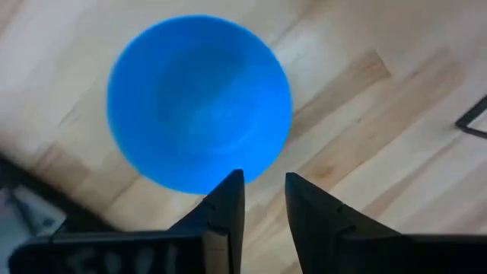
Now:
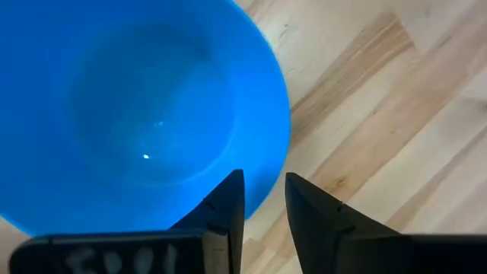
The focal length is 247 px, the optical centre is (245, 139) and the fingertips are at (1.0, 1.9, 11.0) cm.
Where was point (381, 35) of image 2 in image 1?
[366, 66]
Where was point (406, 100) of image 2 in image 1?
[384, 114]
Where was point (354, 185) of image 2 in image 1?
[340, 173]
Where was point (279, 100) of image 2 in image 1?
[284, 107]
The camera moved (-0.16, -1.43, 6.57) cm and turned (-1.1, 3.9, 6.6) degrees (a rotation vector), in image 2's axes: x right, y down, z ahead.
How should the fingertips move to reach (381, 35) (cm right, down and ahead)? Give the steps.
In image 1: (366, 66)
Lens distortion: small
With the camera's turn undone = (366, 66) rotated by (1.1, -3.9, -6.6) degrees = (337, 51)
Shift in x = 337 − 381 = -44 px
Pixels from centre = 337 − 245 = 92 px
Depth = (focal length × move right − pixels from centre × move ahead) / shift = (247 × (-0.16) − 92 × 6.57) / (-44) = (-39.52 − 604.44) / (-44) = -643.96 / (-44) = 14.6 cm
Right of the camera = (x − centre x) × depth / focal length = (381 − 245) × 14.6 / 247 = 8.0 cm
Down from the camera = (y − centre y) × depth / focal length = (35 − 139) × 14.6 / 247 = -6.1 cm
From the fingertips = (right, down, depth) − fingertips = (8.0, -6.1, 14.6) − (1.0, 1.9, 11.0) = (7.0, -8.0, 3.6) cm
Between the fingers? no
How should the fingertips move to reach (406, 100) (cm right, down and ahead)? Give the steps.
In image 1: (384, 114)
Lens distortion: small
With the camera's turn undone = (384, 114) rotated by (1.1, -3.9, -6.6) degrees = (359, 96)
Shift in x = 359 − 406 = -47 px
Pixels from centre = 359 − 245 = 114 px
Depth = (focal length × move right − pixels from centre × move ahead) / shift = (247 × (-0.16) − 114 × 6.57) / (-47) = (-39.52 − 748.98) / (-47) = -788.5 / (-47) = 16.8 cm
Right of the camera ≈ 11.1 cm
Down from the camera ≈ -2.7 cm
From the fingertips = (right, down, depth) − fingertips = (11.1, -2.7, 16.8) − (1.0, 1.9, 11.0) = (10.1, -4.6, 5.8) cm
Between the fingers? no
